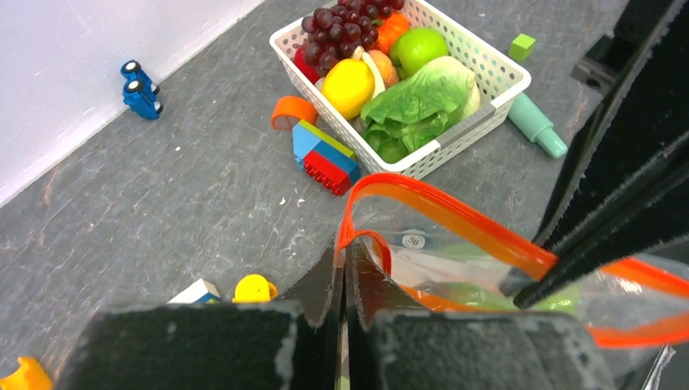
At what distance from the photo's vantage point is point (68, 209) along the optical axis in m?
0.507

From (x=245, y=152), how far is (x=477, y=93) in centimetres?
32.8

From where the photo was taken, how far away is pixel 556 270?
0.389ft

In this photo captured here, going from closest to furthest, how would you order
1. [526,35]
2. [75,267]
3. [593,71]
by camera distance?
[593,71], [75,267], [526,35]

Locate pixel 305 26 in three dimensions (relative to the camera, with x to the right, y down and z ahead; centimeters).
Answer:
(-5.6, -21.2, 43.7)

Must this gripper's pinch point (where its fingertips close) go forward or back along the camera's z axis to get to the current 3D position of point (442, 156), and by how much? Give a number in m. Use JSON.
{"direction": "forward", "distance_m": 0.281}

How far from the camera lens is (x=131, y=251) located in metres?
0.460

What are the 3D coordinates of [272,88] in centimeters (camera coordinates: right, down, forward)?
(-12.5, -17.4, 56.5)

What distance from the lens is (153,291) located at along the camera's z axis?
1.409ft

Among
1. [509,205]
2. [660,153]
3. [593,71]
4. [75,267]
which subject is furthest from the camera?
[75,267]

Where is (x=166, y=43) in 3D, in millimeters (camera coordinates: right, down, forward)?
(-323, -269, 613)

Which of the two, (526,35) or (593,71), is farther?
(526,35)

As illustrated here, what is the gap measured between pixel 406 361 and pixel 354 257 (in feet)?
0.272

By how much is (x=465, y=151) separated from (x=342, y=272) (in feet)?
1.314

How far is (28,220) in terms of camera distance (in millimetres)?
508

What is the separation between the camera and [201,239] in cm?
45.4

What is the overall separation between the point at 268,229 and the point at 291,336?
1.398ft

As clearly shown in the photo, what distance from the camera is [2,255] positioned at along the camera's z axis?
0.485 metres

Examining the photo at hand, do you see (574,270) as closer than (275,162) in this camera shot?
Yes

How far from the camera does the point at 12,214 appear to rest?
51.8cm

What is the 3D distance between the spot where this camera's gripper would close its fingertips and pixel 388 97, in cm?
28.2

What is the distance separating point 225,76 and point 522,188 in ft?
1.619

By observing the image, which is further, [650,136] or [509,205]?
[509,205]

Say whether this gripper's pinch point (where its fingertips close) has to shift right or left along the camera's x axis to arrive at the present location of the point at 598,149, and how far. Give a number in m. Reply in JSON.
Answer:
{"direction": "right", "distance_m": 0.071}

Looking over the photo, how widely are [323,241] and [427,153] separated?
163mm

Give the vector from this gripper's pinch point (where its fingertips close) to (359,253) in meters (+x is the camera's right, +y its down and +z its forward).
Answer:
(0.005, 0.001, -0.032)

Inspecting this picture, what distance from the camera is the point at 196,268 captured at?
436 millimetres
